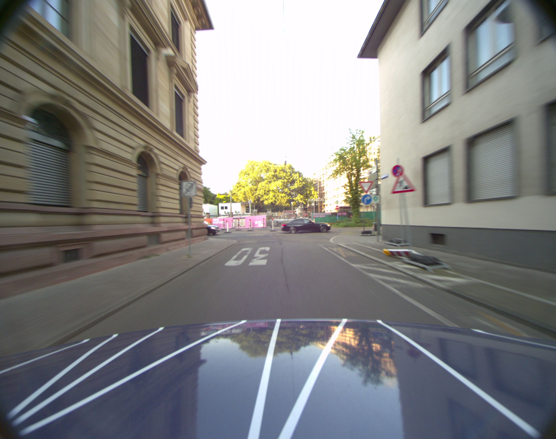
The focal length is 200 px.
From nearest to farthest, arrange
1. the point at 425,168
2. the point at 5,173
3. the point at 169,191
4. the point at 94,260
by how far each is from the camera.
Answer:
the point at 5,173, the point at 94,260, the point at 425,168, the point at 169,191

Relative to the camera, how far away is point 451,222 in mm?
6746

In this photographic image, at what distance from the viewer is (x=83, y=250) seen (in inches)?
210

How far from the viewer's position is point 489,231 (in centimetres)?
554

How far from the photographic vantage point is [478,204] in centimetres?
599

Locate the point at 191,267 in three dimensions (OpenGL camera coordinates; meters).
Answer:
(-3.14, -1.63, -6.96)

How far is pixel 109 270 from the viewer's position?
5.99 metres

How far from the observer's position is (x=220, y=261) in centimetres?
799

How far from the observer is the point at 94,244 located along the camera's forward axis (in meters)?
5.69

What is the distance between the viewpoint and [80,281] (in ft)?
16.7

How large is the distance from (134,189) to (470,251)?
467 inches

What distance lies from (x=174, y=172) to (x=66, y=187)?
534 centimetres

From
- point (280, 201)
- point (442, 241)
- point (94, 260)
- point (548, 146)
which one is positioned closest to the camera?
point (548, 146)

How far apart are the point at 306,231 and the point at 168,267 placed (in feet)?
45.7

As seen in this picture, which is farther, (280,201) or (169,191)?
(280,201)

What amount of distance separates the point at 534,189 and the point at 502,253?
69.3 inches

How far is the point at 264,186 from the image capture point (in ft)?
201

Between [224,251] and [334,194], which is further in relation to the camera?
[334,194]

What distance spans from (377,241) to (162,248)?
1130 cm

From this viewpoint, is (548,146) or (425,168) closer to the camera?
(548,146)

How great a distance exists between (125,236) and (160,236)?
2.26m

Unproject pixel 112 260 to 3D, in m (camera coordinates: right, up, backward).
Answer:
(-5.30, -1.23, -6.22)

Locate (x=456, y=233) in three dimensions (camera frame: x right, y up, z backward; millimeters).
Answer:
(5970, -416, -6560)
